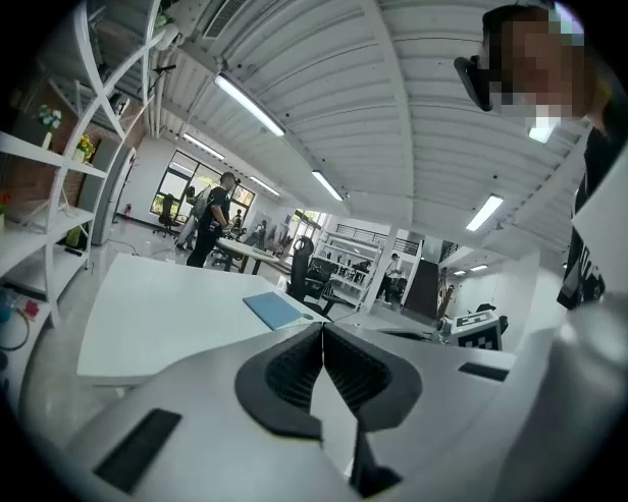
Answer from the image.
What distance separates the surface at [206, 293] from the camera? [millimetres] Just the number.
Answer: 497
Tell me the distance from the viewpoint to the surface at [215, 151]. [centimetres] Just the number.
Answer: 304.3
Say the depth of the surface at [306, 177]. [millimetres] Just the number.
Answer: 3751
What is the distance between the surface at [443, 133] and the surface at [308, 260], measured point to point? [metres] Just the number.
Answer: 2.142
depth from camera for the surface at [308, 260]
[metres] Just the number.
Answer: 1.216
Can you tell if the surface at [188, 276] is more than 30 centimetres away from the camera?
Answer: yes
